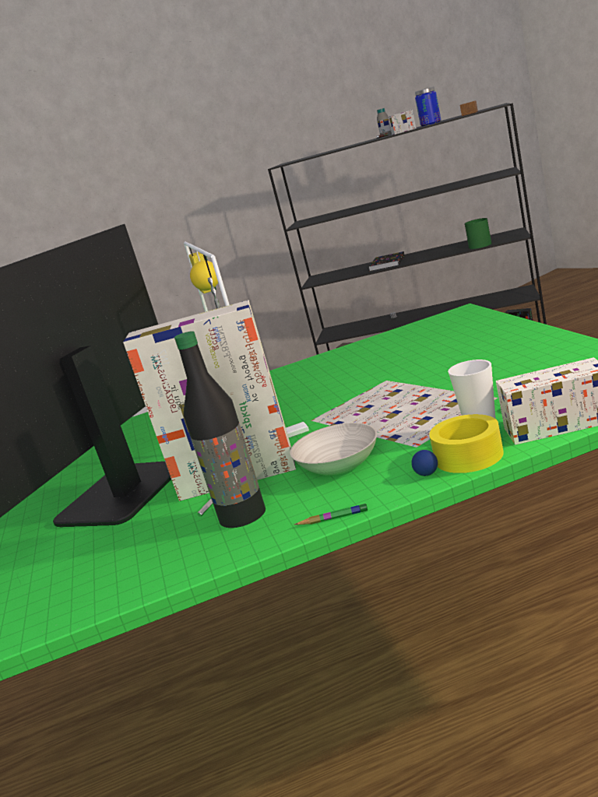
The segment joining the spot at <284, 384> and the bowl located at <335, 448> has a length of 0.48 metres.
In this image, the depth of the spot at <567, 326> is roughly 3.80 metres.
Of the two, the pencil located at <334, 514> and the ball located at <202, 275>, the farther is the ball.
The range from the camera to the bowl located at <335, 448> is 1.27 metres.
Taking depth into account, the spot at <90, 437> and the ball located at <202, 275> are 0.41 metres apart.
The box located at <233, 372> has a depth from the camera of 1.19 metres.
